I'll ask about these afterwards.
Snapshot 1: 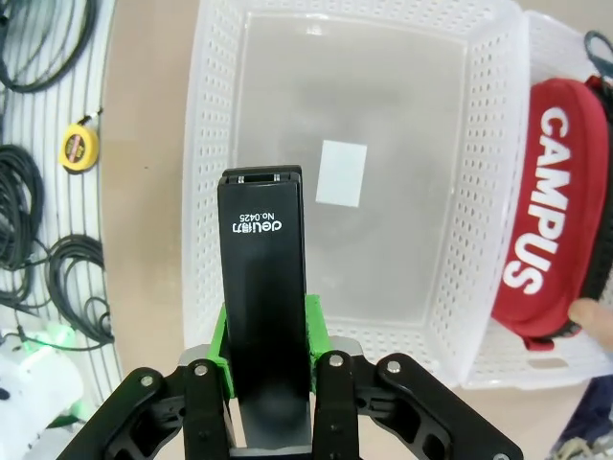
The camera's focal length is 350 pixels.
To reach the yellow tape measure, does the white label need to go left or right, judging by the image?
left

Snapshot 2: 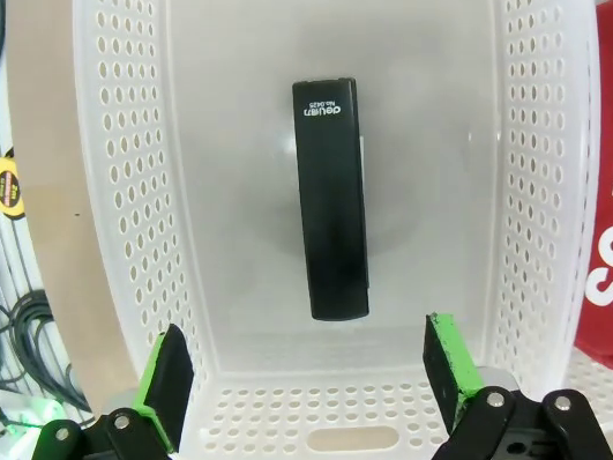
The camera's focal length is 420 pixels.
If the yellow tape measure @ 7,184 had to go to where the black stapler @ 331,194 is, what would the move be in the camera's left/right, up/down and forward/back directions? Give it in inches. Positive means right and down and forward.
+13.5, +1.2, -5.5

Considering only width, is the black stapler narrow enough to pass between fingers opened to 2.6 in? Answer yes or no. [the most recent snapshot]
yes

